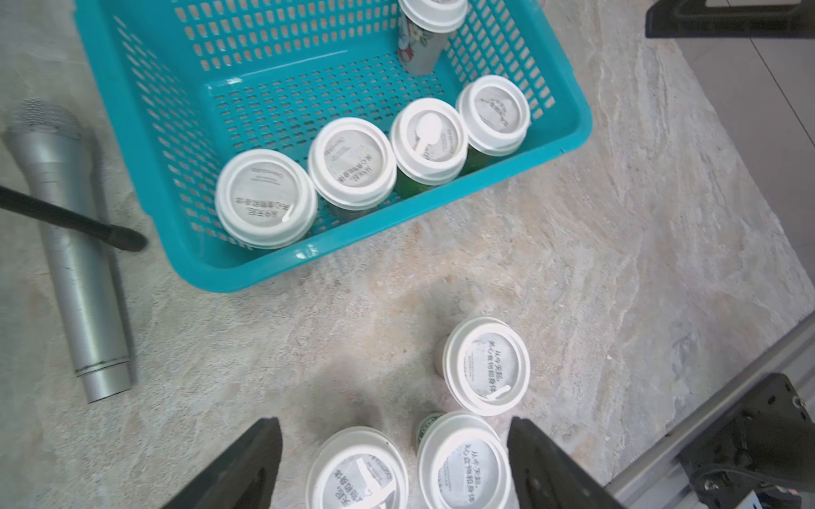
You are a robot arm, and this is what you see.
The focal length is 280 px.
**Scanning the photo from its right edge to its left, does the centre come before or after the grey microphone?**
before

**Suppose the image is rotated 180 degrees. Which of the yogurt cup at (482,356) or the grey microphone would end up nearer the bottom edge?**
the grey microphone

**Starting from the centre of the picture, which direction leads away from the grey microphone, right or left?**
right

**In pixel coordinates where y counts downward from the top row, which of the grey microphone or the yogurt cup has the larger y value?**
the yogurt cup

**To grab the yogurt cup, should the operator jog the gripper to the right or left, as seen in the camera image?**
right

